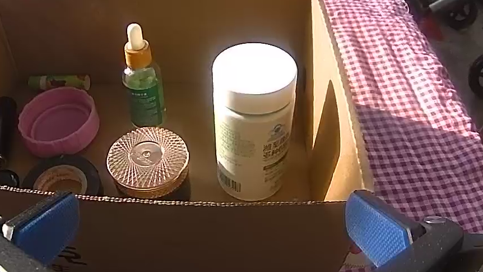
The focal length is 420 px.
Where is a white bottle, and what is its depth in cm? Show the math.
Pixel: (254, 121)
Endpoints: (214, 121), (292, 121)
Apparent size = 292 − 214 = 78 px
Actual size ≈ 4.6 cm
Depth = focal length × actual size ÷ apparent size = 420 × 4.6 ÷ 78 = 24.8 cm
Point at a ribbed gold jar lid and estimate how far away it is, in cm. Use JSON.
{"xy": [148, 160], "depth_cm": 26.4}
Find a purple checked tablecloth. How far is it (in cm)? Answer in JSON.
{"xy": [413, 115], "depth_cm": 34.2}
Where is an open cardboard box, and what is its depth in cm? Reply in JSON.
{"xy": [161, 239], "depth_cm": 18.8}
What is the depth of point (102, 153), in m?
0.320
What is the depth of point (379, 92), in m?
0.366
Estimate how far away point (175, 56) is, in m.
0.361
